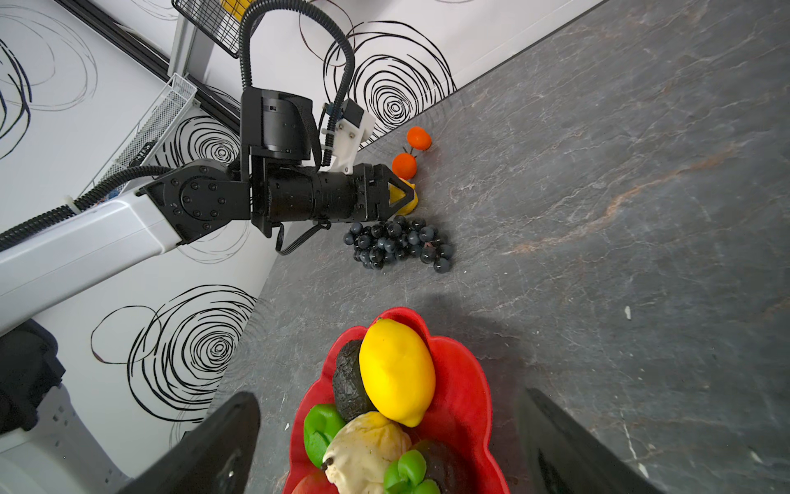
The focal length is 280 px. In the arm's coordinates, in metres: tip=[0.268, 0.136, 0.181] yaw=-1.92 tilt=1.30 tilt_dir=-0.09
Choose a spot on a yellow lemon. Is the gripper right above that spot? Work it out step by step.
Yellow lemon: pixel (396, 364)
Going straight down, the gripper lands at: (558, 459)
Error right in the image ≈ -0.088 m
Error up in the image ≈ 0.063 m
Image right, in the arm's axes = (cos(yaw), sin(yaw)) = (cos(-1.92), sin(-1.92)) = (-0.342, -0.940)
Image up, in the arm's axes = (-sin(yaw), cos(yaw)) = (0.940, -0.342)
Move = error right × image right + error up × image up = -0.088 × (-0.342, -0.940) + 0.063 × (0.940, -0.342) = (0.089, 0.061) m
New position = tip + move = (0.268, 0.136) + (0.089, 0.061) = (0.357, 0.197) m
Distance to move = √(0.089² + 0.061²) = 0.108 m
Lined up (within 0.02 m)? 0.108 ≥ 0.02, so no
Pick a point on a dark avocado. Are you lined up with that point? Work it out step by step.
Dark avocado: pixel (352, 402)
Going straight down, the gripper lands at: (558, 459)
Error right in the image ≈ -0.158 m
Error up in the image ≈ 0.049 m
Image right, in the arm's axes = (cos(yaw), sin(yaw)) = (cos(-1.92), sin(-1.92)) = (-0.342, -0.940)
Image up, in the arm's axes = (-sin(yaw), cos(yaw)) = (0.940, -0.342)
Move = error right × image right + error up × image up = -0.158 × (-0.342, -0.940) + 0.049 × (0.940, -0.342) = (0.100, 0.132) m
New position = tip + move = (0.268, 0.136) + (0.100, 0.132) = (0.368, 0.268) m
Distance to move = √(0.100² + 0.132²) = 0.166 m
Lined up (within 0.02 m)? 0.166 ≥ 0.02, so no
